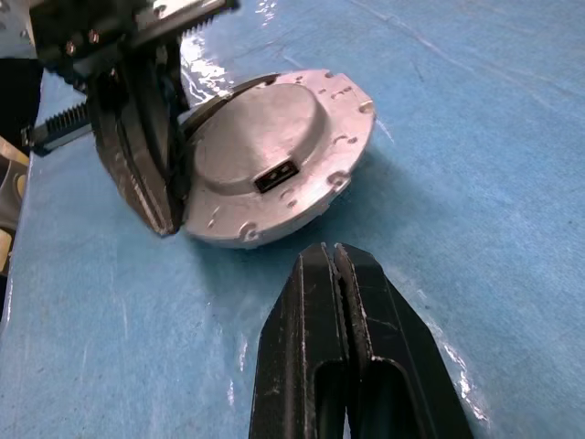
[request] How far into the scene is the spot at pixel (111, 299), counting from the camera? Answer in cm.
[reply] 18 centimeters, roughly.
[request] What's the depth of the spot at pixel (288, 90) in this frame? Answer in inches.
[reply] Somewhere near 6 inches.
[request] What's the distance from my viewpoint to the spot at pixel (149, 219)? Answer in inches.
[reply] Its depth is about 5 inches.
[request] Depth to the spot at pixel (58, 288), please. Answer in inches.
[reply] It's about 8 inches away.
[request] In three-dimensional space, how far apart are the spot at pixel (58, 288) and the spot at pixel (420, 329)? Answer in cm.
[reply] It's about 20 centimeters.
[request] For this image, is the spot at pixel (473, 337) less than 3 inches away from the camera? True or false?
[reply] False
